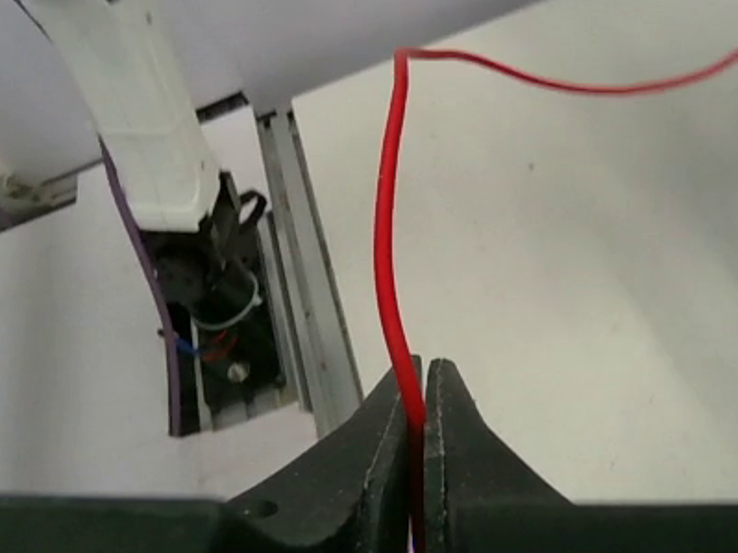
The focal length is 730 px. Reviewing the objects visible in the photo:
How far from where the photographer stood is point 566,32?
31.05 inches

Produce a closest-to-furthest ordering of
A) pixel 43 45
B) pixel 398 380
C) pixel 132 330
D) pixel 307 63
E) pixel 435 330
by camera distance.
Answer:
pixel 398 380
pixel 435 330
pixel 132 330
pixel 43 45
pixel 307 63

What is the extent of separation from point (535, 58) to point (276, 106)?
31.7 centimetres

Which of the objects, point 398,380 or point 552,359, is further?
point 552,359

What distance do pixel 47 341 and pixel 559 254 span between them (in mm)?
503

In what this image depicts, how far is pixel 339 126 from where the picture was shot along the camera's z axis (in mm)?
813

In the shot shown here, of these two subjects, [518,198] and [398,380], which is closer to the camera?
[398,380]

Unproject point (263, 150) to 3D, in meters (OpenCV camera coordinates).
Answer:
(-0.115, -0.140, 0.830)

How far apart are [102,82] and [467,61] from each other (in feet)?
1.505

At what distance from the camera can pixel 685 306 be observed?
1.759ft

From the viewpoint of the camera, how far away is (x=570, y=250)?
23.84 inches

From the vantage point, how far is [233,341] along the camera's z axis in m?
0.648

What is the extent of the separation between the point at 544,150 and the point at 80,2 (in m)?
0.424

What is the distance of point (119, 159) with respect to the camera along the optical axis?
516 mm

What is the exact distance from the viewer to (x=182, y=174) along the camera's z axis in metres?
0.529

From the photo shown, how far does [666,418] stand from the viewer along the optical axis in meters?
0.487

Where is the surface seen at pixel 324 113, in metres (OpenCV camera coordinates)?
(-0.048, -0.184, 0.836)
